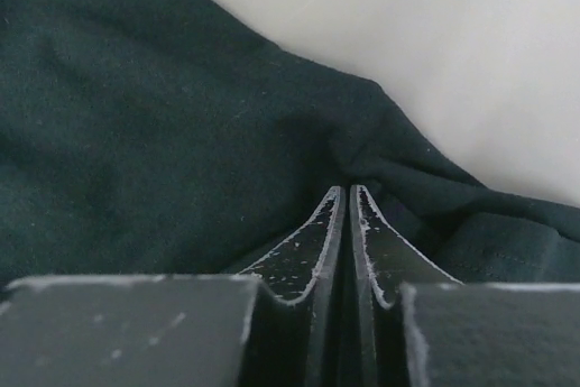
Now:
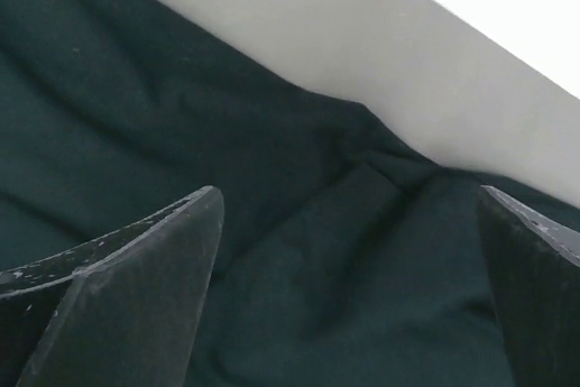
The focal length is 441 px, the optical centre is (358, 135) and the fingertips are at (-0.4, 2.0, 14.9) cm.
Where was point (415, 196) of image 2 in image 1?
[448, 234]
